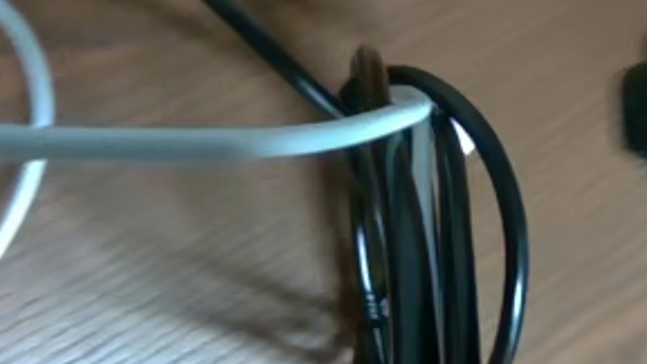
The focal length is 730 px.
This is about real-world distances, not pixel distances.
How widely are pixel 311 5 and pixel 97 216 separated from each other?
8.5cm

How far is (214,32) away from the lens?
0.708ft

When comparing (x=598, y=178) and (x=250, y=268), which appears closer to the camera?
(x=250, y=268)

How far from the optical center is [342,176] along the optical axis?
9.13 inches

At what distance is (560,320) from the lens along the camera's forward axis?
268mm

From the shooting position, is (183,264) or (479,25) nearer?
(183,264)

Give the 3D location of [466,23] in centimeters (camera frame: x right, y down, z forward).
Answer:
(4.9, -5.4, 24.5)

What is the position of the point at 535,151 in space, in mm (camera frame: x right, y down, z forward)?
(77, -11, 258)

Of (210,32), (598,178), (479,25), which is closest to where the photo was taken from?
(210,32)

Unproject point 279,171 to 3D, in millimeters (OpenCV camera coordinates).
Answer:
(-12, -3, 225)

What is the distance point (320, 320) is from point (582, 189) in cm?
11.3

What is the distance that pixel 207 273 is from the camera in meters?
0.219

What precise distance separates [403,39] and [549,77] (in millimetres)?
61

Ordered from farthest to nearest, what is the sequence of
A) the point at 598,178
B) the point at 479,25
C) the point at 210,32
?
the point at 598,178
the point at 479,25
the point at 210,32

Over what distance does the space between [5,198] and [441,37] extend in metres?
0.135

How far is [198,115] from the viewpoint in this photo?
0.708 ft

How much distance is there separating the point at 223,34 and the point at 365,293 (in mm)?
88

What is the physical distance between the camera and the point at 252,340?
0.739 ft

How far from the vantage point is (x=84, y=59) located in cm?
20.5

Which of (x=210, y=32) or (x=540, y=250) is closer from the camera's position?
(x=210, y=32)

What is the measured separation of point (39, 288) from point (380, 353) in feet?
0.318

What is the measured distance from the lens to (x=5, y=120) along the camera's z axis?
0.654 feet

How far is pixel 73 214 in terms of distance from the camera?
0.206 meters
